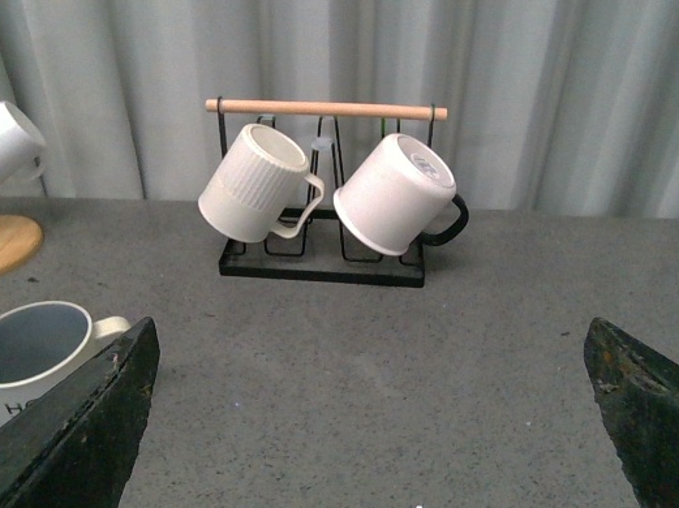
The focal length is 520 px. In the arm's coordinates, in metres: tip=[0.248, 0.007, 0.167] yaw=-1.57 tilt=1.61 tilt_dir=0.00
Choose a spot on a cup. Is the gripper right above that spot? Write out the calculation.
Cup: pixel (38, 341)
Where the gripper would land: below the image
Error right in the image ≈ -0.230 m
Error up in the image ≈ 0.226 m
Image right, in the arm's axes = (cos(yaw), sin(yaw)) = (cos(-1.57), sin(-1.57)) = (0.001, -1.000)
Image up, in the arm's axes = (-sin(yaw), cos(yaw)) = (1.000, 0.001)
Move = error right × image right + error up × image up = -0.230 × (0.001, -1.000) + 0.226 × (1.000, 0.001) = (0.226, 0.230) m
Goal = tip + move = (0.248, 0.007) + (0.226, 0.230) = (0.474, 0.237) m
Distance to move = √(0.226² + 0.230²) = 0.322 m
Lined up (within 0.02 m)? 0.322 ≥ 0.02, so no
